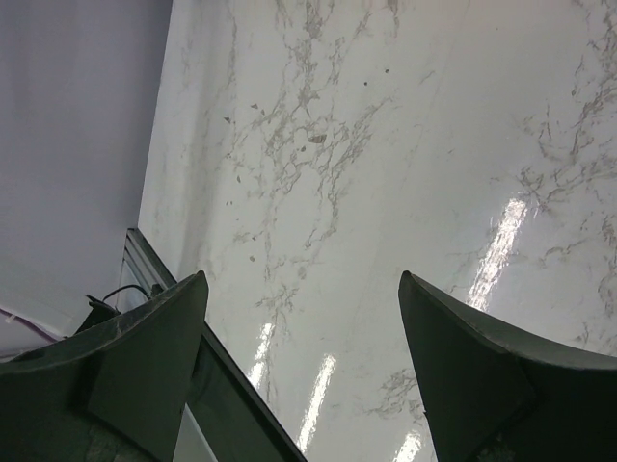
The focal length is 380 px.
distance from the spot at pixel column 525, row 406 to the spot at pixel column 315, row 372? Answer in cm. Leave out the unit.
32.2
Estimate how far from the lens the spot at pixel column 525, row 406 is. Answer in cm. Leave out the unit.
6.4
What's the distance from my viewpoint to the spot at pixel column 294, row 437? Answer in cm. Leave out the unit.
39.0
